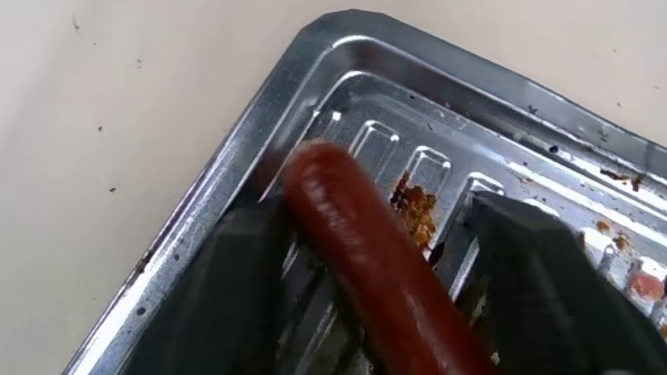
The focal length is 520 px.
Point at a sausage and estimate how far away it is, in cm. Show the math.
Position in the image: (397, 307)
Endpoints: (370, 338), (448, 295)
Size in the image = sqrt((448 - 370)^2 + (338 - 295)^2) = 89 px
Real size ≈ 1.5 cm
Distance from the camera = focal length * real size / size in the image = 520 * 1.5 / 89 = 8.8 cm
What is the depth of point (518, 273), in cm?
7.7
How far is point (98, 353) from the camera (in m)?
0.085
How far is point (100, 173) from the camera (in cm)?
11.2
